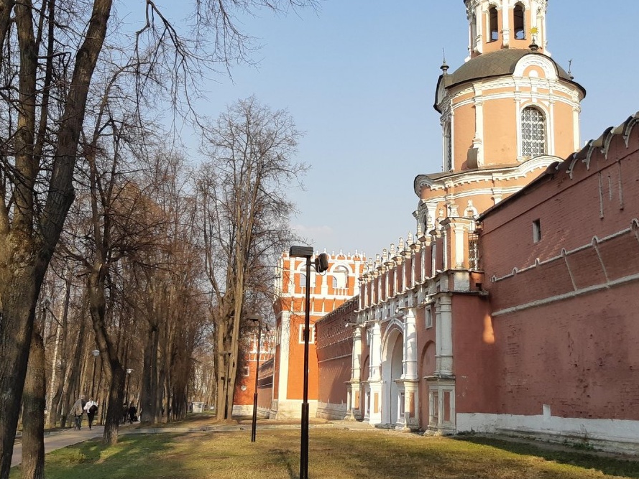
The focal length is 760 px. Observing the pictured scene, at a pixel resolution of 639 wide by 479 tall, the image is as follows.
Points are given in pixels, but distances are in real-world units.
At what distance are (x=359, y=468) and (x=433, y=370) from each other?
12577 millimetres

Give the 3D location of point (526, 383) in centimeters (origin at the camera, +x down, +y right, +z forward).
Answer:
(416, 601, 2190)

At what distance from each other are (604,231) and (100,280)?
40.7 feet

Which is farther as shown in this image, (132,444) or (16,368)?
(132,444)

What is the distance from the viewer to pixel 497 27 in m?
37.5

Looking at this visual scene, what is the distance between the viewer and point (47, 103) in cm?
1113

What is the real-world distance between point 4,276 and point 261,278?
24258 millimetres

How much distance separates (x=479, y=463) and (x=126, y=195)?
48.3 feet

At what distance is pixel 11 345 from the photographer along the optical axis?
10.2 meters

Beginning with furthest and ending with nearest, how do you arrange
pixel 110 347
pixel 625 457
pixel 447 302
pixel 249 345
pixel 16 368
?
pixel 249 345 > pixel 447 302 > pixel 110 347 > pixel 625 457 > pixel 16 368

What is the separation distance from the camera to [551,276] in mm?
20147

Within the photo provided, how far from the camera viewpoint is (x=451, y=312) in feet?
82.0

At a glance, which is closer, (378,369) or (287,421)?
(378,369)

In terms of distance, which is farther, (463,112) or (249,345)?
(249,345)

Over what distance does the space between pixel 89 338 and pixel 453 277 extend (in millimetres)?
29510

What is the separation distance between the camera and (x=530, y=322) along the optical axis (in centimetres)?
2177

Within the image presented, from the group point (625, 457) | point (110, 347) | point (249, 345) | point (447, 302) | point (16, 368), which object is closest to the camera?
point (16, 368)

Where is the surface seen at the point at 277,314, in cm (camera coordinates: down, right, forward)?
(509, -280, 5301)

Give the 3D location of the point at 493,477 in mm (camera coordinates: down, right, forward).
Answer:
(3993, 2939, 12878)

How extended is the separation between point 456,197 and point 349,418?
12.4m

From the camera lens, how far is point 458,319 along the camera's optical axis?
81.5 ft

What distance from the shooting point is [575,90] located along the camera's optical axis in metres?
34.7

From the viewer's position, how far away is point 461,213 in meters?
32.5
